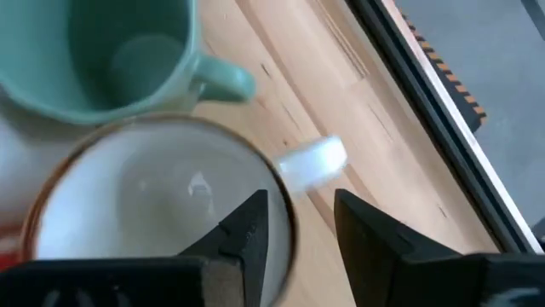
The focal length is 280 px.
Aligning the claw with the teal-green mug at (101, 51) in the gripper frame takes 12.2cm left and 5.6cm up.
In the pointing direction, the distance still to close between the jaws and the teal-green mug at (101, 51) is 9.0cm.
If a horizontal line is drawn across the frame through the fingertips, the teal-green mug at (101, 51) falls above it.
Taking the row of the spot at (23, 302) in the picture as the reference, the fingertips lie above it.
